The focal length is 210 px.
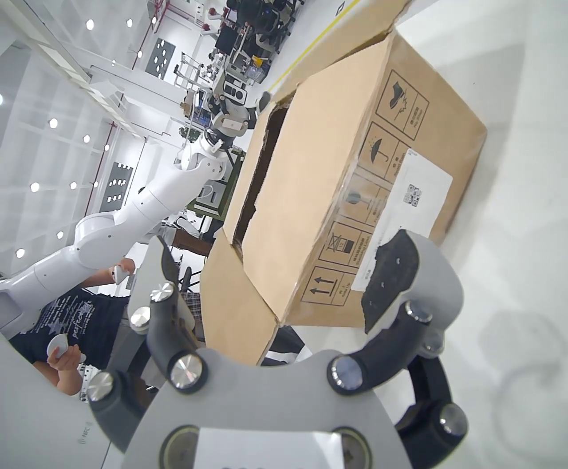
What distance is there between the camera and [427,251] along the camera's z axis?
7.8cm

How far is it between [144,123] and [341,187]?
290.08 inches

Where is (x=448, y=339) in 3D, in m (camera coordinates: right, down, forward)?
(0.170, 0.110, 0.195)

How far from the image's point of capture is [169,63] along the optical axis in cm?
526.5

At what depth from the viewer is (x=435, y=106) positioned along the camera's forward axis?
0.514 feet

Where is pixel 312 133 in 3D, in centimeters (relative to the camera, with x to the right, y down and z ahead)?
(3.2, -8.5, 18.8)

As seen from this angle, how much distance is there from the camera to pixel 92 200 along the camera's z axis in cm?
585.9

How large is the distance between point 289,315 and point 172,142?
702.9 cm

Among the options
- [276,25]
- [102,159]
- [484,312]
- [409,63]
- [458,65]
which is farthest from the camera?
[102,159]

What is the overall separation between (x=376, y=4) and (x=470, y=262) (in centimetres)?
24.4

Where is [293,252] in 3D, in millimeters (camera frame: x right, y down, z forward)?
(13, 20, 177)

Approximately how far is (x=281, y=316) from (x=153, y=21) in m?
7.792

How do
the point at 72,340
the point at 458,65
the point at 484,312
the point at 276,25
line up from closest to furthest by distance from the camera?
the point at 484,312 < the point at 458,65 < the point at 72,340 < the point at 276,25

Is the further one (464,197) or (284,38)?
(284,38)

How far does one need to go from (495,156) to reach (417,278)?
22.7 centimetres

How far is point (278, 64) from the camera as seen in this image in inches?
147.40

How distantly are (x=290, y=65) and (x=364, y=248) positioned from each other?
3910mm

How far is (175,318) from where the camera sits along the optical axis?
0.073 meters

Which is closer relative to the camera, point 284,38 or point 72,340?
point 72,340

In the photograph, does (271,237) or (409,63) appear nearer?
(409,63)

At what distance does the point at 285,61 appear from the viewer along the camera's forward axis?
135.23 inches

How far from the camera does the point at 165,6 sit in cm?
483.7

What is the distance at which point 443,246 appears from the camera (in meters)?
0.219
